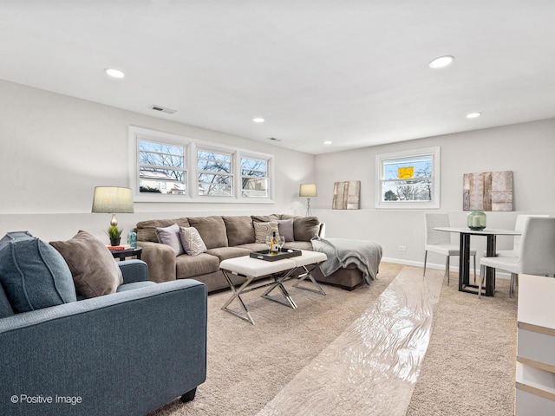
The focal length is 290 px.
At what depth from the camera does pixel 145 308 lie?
52.9 inches

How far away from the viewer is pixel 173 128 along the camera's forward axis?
4273mm

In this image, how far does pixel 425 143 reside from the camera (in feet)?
17.0

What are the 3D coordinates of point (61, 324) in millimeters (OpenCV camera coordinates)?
(-820, 442, 1102)

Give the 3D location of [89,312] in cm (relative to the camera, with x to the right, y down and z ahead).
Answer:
(-76, 42, 118)

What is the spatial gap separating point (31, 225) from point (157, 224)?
1.24 meters

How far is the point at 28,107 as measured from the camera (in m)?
3.03

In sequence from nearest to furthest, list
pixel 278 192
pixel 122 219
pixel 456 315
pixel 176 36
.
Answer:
1. pixel 176 36
2. pixel 456 315
3. pixel 122 219
4. pixel 278 192

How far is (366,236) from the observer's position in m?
5.80

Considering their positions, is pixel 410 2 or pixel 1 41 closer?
pixel 410 2

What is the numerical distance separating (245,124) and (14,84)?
2.63 meters

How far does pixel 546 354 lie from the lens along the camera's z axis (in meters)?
1.22

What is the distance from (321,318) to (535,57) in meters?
2.87

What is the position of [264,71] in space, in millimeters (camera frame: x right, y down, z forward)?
(-123, -1252, 2664)

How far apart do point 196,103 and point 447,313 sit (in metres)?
3.61

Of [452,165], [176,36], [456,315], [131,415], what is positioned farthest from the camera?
[452,165]

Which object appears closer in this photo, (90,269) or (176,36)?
(90,269)

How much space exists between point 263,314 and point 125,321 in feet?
5.73

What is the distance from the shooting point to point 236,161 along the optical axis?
5.16 m

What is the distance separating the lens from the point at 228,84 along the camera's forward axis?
2.97 m

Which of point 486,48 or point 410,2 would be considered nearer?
point 410,2

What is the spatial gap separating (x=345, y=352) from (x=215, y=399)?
3.23 feet

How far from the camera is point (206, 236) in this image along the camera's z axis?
4094 millimetres
